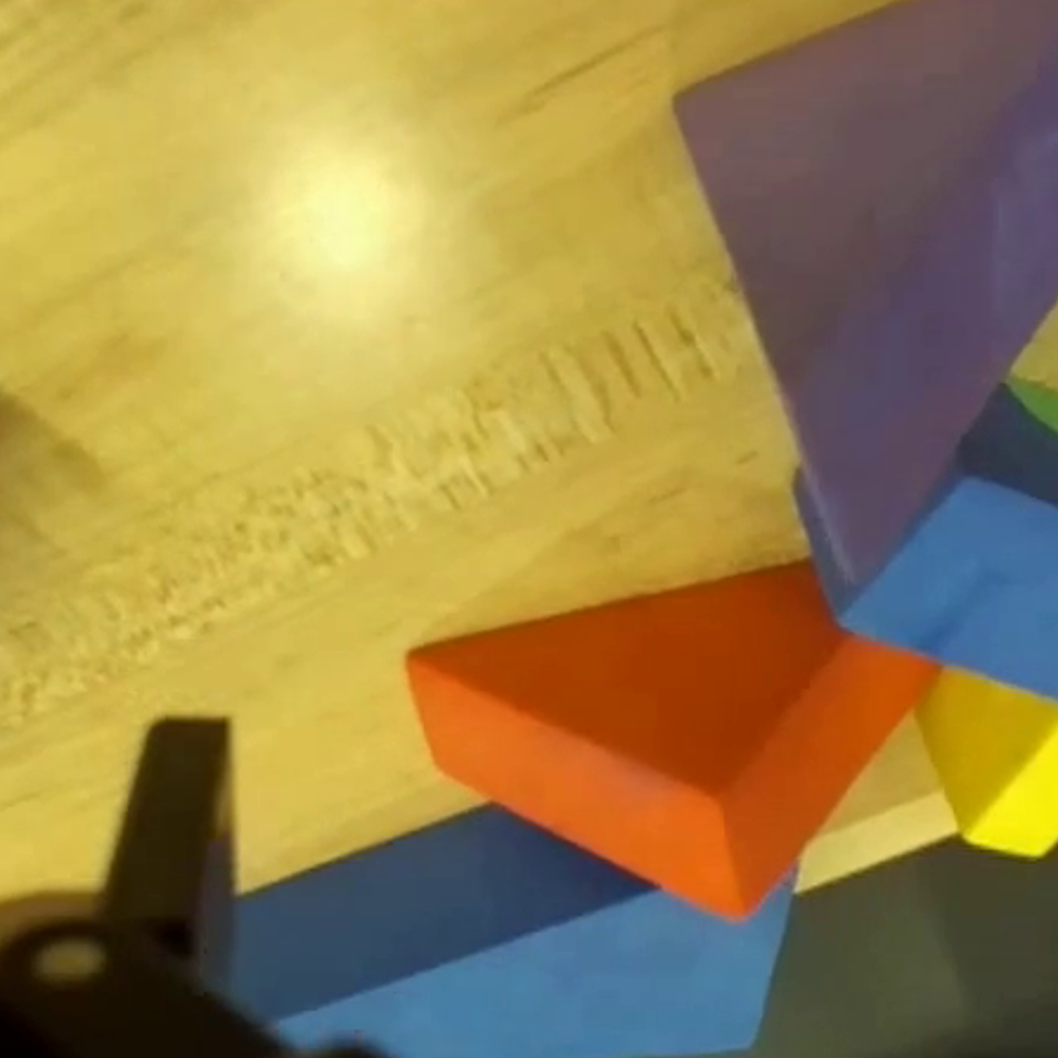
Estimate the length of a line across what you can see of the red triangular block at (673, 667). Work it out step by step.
True span ≈ 6.3 cm
Edge pixels: (548, 830), (746, 573)
Apparent span = √((746 − 548)² + (830 − 573)²) = 324 px
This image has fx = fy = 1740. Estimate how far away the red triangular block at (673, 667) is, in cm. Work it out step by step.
Distance from the camera = focal length × true span / apparent span = 1740 × 6.3 / 324 = 33.8 cm
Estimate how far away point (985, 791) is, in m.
0.33
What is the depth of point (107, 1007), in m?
0.11
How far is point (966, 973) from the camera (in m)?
2.18
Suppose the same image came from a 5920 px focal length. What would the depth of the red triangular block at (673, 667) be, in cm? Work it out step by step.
Distance from the camera = focal length × true span / apparent span = 5920 × 6.3 / 324 = 115.1 cm
